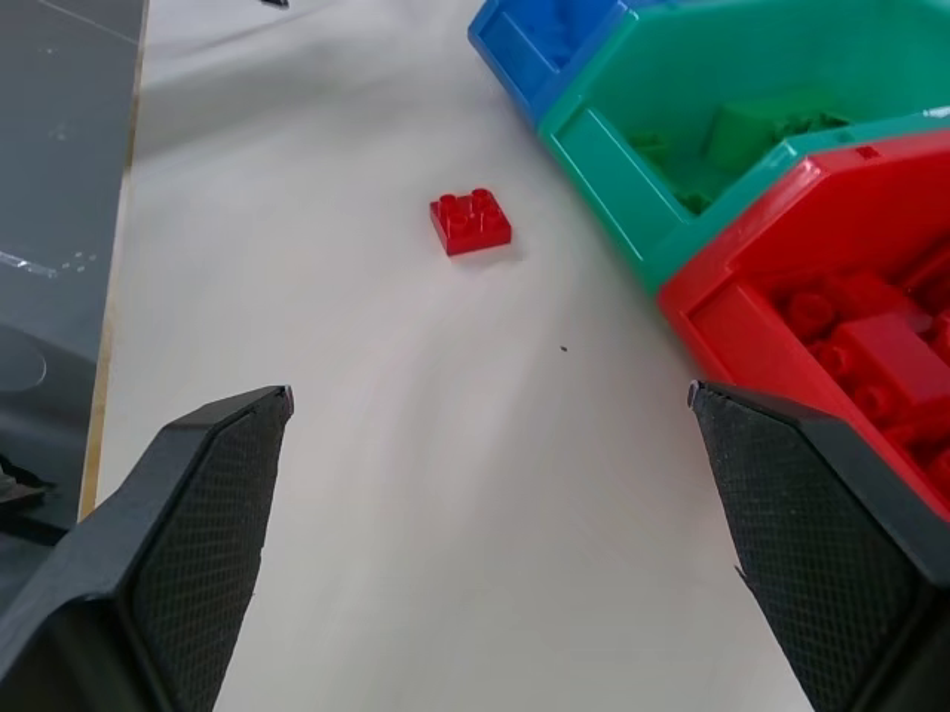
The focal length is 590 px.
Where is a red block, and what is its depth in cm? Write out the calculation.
Position in the image: (469, 223)
Edges: (436, 228), (503, 213)
Apparent size = √((503 − 436)² + (228 − 213)²) = 69 px
Physical size ≈ 3.2 cm
Distance from the camera = focal length × physical size / apparent size = 590 × 3.2 / 69 = 27.4 cm
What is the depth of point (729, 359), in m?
0.20
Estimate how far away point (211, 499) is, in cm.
6.9
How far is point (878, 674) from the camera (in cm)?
6.0
